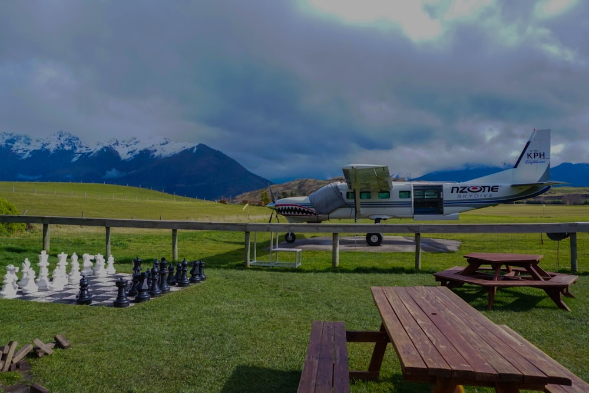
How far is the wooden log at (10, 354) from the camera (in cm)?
363.7
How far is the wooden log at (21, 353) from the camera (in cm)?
376.2
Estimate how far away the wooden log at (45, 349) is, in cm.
395.1
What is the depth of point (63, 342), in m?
4.195
